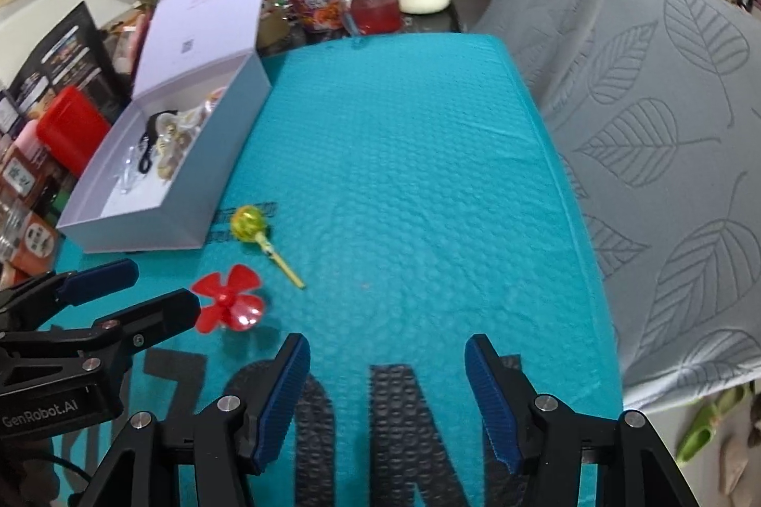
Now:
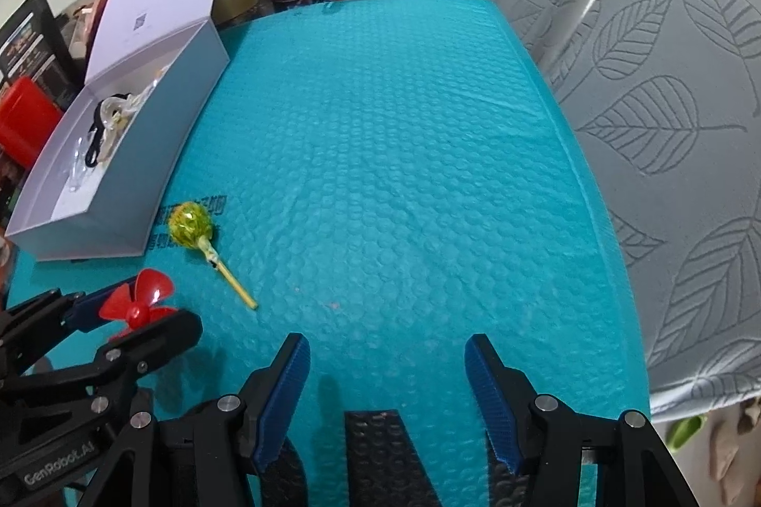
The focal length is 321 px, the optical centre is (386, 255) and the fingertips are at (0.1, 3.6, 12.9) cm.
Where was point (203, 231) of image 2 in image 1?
[261, 228]
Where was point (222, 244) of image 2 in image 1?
[275, 239]
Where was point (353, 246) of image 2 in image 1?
[380, 242]
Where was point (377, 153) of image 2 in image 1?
[400, 172]
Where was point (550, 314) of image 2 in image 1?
[531, 294]
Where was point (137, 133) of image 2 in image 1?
[198, 147]
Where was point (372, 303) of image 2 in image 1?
[394, 284]
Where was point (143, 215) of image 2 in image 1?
[201, 216]
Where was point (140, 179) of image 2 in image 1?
[202, 186]
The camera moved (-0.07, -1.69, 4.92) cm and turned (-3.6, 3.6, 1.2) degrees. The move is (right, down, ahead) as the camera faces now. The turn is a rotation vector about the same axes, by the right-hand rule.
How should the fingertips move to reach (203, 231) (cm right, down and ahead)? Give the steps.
Same point in image 1: (261, 228)
Lens distortion: too large to triangulate
Depth ≈ 15.8 cm
Right of the camera ≈ -10.2 cm
Down from the camera ≈ -1.3 cm
Offset = (right, down, depth) − fingertips = (-10.2, -1.3, 15.8) − (0.1, 3.6, 12.9) = (-10.3, -4.9, 2.9) cm
Would the fingertips close on that exact spot? no
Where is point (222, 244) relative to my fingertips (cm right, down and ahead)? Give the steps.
Same point in image 1: (275, 239)
Lens distortion: too large to triangulate
Depth ≈ 16.9 cm
Right of the camera ≈ -9.5 cm
Down from the camera ≈ -0.6 cm
Offset = (right, down, depth) − fingertips = (-9.5, -0.6, 16.9) − (0.1, 3.6, 12.9) = (-9.6, -4.2, 4.0) cm
Would the fingertips close on that exact spot? no
